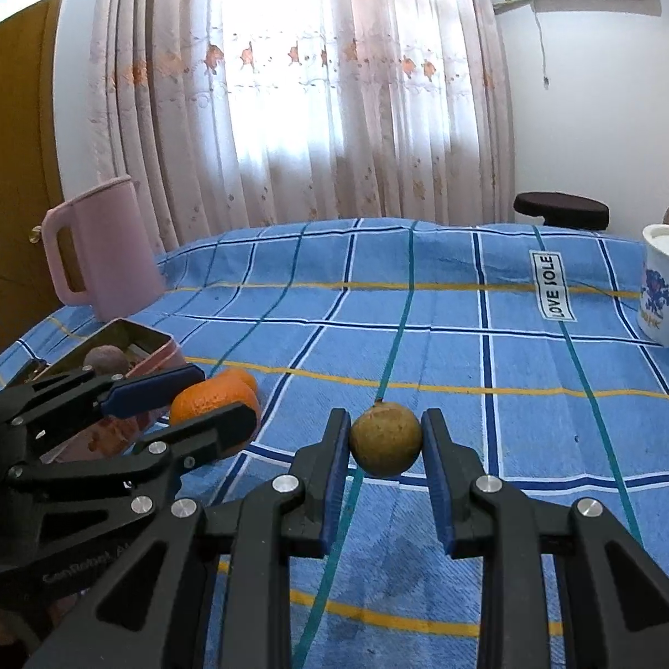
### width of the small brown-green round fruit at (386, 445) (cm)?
2.6 cm, roughly.

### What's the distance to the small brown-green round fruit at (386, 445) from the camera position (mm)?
106 mm from the camera.

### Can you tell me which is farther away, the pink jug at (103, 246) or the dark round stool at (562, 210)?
The dark round stool.

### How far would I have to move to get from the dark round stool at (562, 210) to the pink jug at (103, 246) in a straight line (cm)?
Estimated: 197.4 cm.

